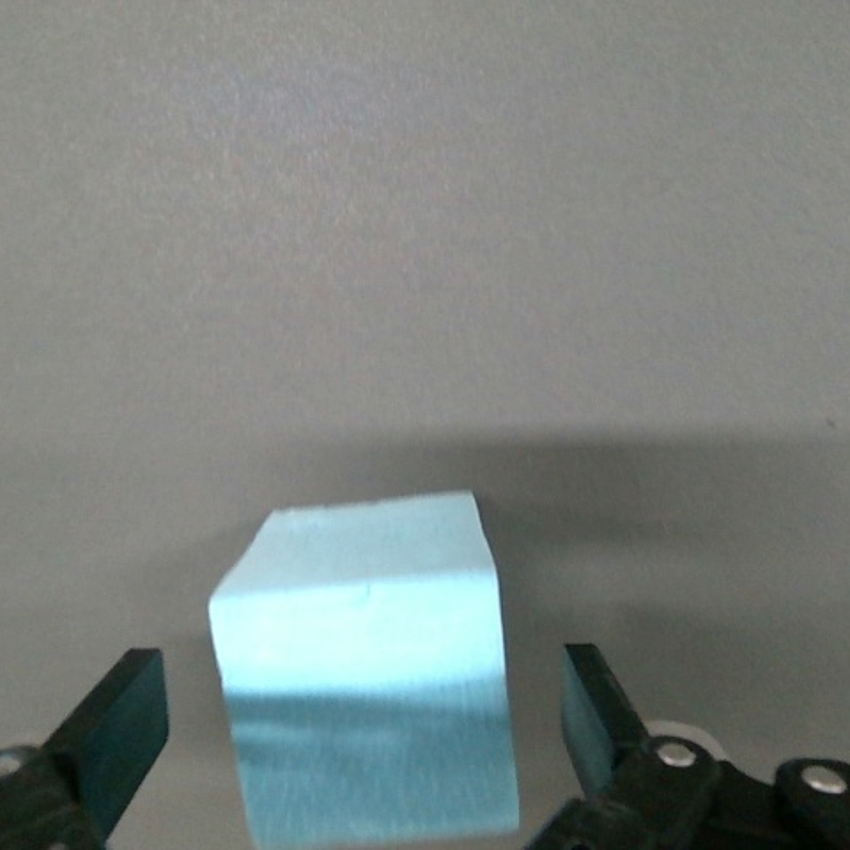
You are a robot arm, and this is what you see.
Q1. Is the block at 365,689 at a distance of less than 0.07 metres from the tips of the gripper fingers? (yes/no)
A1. yes

